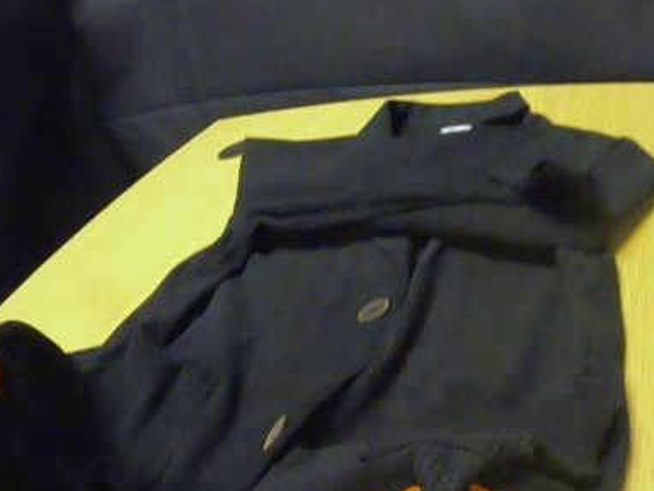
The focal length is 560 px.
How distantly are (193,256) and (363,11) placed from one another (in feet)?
1.909

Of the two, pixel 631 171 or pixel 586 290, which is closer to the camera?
pixel 586 290

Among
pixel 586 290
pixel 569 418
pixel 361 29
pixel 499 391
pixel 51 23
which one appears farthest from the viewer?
pixel 51 23

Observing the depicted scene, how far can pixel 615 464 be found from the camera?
0.200 metres

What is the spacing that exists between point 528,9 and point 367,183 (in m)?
0.485

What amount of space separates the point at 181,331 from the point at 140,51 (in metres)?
0.890

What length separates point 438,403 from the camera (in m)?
0.270

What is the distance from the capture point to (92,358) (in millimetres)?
368

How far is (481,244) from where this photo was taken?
363mm

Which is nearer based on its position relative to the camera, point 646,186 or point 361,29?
point 646,186

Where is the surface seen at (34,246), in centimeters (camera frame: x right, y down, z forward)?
(-61.3, -1.5, 106.1)

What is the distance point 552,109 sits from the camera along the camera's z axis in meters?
0.586

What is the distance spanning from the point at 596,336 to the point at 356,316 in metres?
0.145

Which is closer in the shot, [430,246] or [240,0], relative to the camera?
[430,246]

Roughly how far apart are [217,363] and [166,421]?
0.175 ft

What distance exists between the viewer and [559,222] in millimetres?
345

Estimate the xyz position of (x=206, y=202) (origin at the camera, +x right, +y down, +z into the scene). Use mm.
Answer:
(-129, -55, 595)

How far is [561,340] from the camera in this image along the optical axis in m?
0.281

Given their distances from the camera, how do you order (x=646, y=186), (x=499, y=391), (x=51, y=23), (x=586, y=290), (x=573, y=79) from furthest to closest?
(x=51, y=23), (x=573, y=79), (x=646, y=186), (x=586, y=290), (x=499, y=391)

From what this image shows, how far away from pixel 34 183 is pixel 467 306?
1019mm

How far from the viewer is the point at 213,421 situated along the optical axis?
29.0 cm

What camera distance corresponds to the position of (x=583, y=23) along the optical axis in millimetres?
665

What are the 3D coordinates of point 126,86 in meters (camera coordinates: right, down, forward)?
(-0.436, -0.390, 1.110)
